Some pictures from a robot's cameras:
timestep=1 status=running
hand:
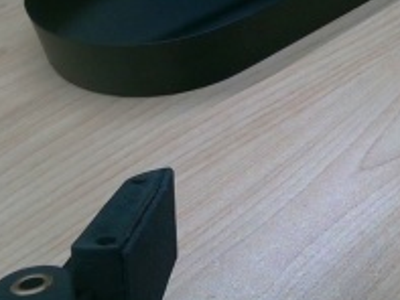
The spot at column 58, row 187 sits two hundred two millimetres from the camera.
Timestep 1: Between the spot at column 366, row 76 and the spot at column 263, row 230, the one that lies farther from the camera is the spot at column 366, row 76.
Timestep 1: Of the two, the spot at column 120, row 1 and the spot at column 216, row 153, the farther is the spot at column 120, row 1.
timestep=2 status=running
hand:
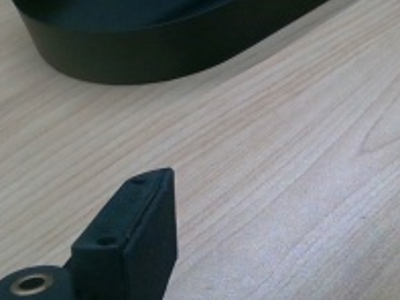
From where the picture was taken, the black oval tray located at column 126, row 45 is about two hundred eighteen millimetres away.
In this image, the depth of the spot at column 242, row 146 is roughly one hundred ninety-one millimetres.
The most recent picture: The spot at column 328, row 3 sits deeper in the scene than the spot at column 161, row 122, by forty-nine millimetres.
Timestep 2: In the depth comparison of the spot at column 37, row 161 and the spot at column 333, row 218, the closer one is the spot at column 333, row 218.
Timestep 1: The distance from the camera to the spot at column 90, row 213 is one hundred eighty-eight millimetres.
